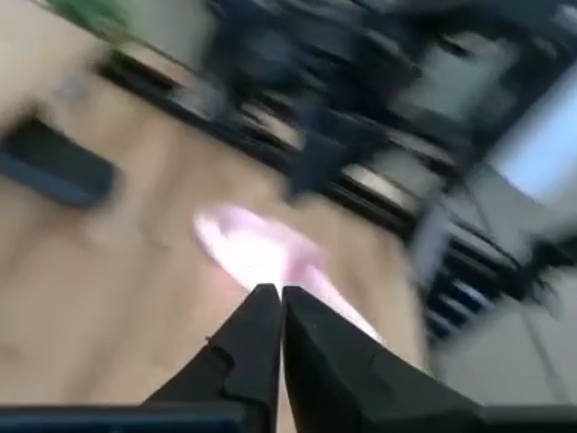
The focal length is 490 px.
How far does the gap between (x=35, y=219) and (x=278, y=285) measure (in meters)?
0.278

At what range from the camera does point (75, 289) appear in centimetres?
41.7

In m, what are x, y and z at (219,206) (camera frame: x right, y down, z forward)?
(-0.091, -0.014, 0.625)

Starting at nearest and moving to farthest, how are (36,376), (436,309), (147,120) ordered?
(36,376) < (147,120) < (436,309)

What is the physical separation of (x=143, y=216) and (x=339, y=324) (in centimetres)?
47.7

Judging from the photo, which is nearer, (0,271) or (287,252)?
(0,271)

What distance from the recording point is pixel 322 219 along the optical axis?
79.1 centimetres

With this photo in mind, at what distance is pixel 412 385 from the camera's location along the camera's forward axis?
0.065 m

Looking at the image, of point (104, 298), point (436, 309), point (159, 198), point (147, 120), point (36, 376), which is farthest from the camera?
point (436, 309)

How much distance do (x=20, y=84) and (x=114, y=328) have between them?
224 millimetres

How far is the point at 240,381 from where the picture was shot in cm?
6.3

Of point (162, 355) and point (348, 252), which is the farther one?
point (348, 252)

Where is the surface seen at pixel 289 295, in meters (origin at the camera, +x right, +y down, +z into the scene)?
(0.000, 0.017, 0.102)

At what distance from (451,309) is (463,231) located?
6.17 inches

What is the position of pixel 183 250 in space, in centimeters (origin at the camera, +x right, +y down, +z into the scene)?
(-11.7, 3.8, 52.7)

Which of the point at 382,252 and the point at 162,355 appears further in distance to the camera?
the point at 382,252

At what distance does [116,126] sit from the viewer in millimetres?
637

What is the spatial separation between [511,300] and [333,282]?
44.1 centimetres

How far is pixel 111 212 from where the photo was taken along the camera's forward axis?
510 mm

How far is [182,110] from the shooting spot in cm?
75.7

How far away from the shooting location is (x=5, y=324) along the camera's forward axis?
0.361 m

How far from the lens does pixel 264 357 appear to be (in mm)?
70

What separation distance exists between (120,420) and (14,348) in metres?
0.386
